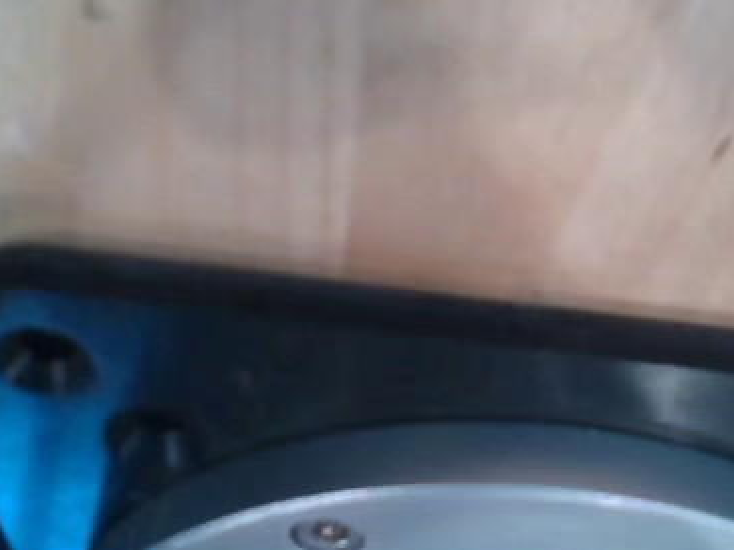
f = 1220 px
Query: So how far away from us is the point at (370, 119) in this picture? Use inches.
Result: 4.6 in
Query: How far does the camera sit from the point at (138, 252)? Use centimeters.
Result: 13.4 cm
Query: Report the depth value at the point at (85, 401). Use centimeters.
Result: 14.5 cm
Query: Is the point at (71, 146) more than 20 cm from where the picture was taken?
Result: No
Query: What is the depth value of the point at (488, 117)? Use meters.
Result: 0.115 m
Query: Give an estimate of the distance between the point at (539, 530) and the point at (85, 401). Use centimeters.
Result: 5.5 cm
